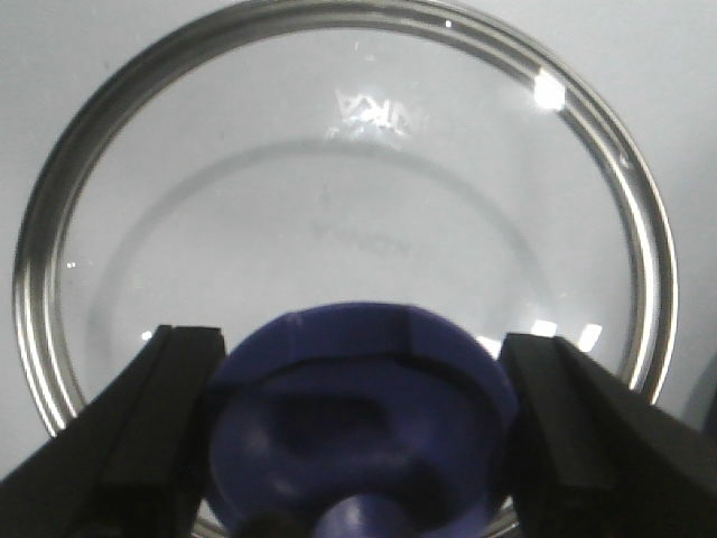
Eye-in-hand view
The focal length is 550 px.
**i need the depth for point (x=430, y=64)
In mm, please. Roughly is fine.**
Depth: 185 mm.

**Which is further into the scene, point (x=511, y=81) or point (x=90, y=408)?**
Point (x=511, y=81) is more distant.

**Find the depth of point (x=415, y=124). In mm, please. Roughly is fine.**
Its depth is about 189 mm.

